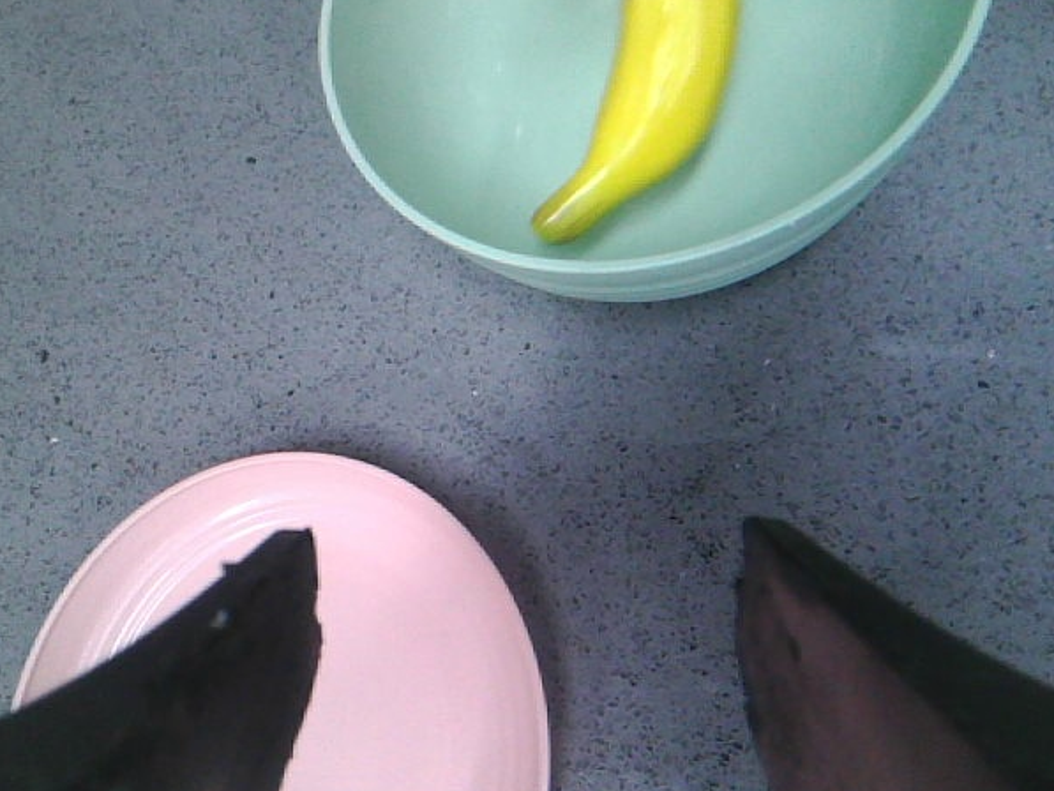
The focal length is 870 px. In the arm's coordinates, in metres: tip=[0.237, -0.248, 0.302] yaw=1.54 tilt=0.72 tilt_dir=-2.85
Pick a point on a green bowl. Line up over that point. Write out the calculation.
Green bowl: pixel (466, 96)
Spot straight below the gripper: (647, 653)
Offset right in the image ~ -0.058 m
Offset up in the image ~ 0.190 m
Image right, in the arm's axes = (cos(yaw), sin(yaw)) = (cos(1.54), sin(1.54)) = (0.031, 1.000)
Image up, in the arm's axes = (-sin(yaw), cos(yaw)) = (-1.000, 0.031)
Move = offset right * image right + offset up * image up = -0.058 * (0.031, 1.000) + 0.190 * (-1.000, 0.031) = (-0.192, -0.052) m
Target = tip + move = (0.237, -0.248) + (-0.192, -0.052) = (0.045, -0.300) m
Length of the move = sqrt((-0.192)**2 + (-0.052)**2) = 0.199 m
Lined up already (within 0.02 m)? 0.199 >= 0.02, so no
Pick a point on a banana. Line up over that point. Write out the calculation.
Banana: pixel (662, 97)
Spot straight below the gripper: (647, 653)
Offset right in the image ~ 0.013 m
Offset up in the image ~ 0.171 m
Image right, in the arm's axes = (cos(yaw), sin(yaw)) = (cos(1.54), sin(1.54)) = (0.031, 1.000)
Image up, in the arm's axes = (-sin(yaw), cos(yaw)) = (-1.000, 0.031)
Move = offset right * image right + offset up * image up = 0.013 * (0.031, 1.000) + 0.171 * (-1.000, 0.031) = (-0.171, 0.018) m
Target = tip + move = (0.237, -0.248) + (-0.171, 0.018) = (0.066, -0.230) m
Length of the move = sqrt((-0.171)**2 + 0.018**2) = 0.172 m
Lined up already (within 0.02 m)? 0.172 >= 0.02, so no
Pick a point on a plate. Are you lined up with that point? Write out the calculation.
Plate: pixel (422, 740)
Spot straight below the gripper: (647, 653)
Offset right in the image ~ -0.074 m
Offset up in the image ~ -0.028 m
Image right, in the arm's axes = (cos(yaw), sin(yaw)) = (cos(1.54), sin(1.54)) = (0.031, 1.000)
Image up, in the arm's axes = (-sin(yaw), cos(yaw)) = (-1.000, 0.031)
Move = offset right * image right + offset up * image up = -0.074 * (0.031, 1.000) + (-0.028) * (-1.000, 0.031) = (0.026, -0.075) m
Target = tip + move = (0.237, -0.248) + (0.026, -0.075) = (0.263, -0.323) m
Length of the move = sqrt(0.026**2 + (-0.075)**2) = 0.079 m
Lined up (within 0.02 m)? 0.079 >= 0.02, so no
